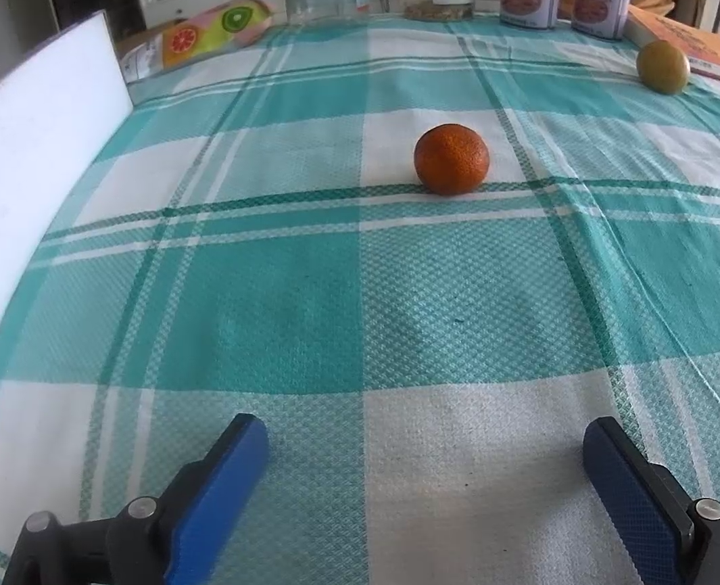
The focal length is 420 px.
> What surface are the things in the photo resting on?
A green and white checked tablecloth
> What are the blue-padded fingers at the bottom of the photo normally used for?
Gripping and picking up objects
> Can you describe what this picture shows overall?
A two-fingered gripper with blue pads reaches in from the bottom of the view over a checked cloth. A small orange-coloured fruit sits in the middle, and a yellowish round fruit sits farther back on the right. Packaging, cans and glass containers are partly visible along the far edge.
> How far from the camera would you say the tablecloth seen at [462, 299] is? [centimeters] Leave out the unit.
14.1
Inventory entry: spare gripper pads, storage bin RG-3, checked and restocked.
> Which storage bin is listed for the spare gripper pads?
The spare gripper pads are listed in storage bin RG-3.
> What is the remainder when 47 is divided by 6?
The remainder is 5, because 6 times 7 is 42 and 47 minus 42 is 5.
